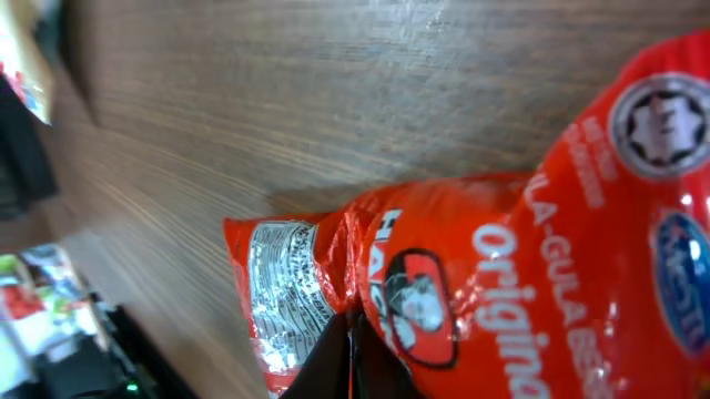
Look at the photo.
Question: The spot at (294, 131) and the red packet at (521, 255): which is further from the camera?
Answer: The spot at (294, 131) is farther.

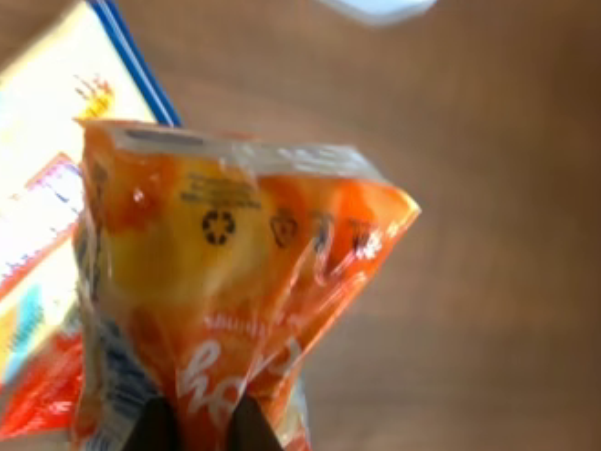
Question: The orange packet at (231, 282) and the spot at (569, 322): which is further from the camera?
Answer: The spot at (569, 322) is farther.

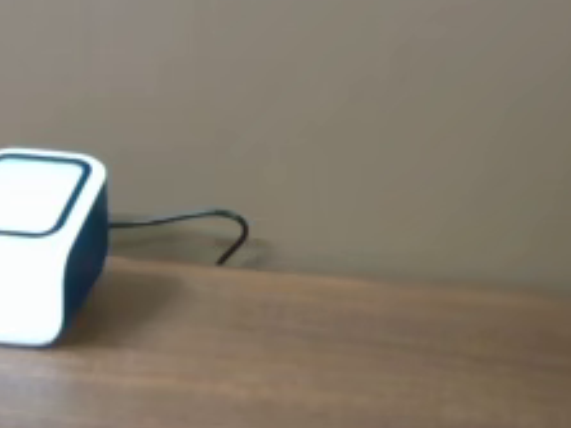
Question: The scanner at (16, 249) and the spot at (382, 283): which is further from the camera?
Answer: The spot at (382, 283) is farther.

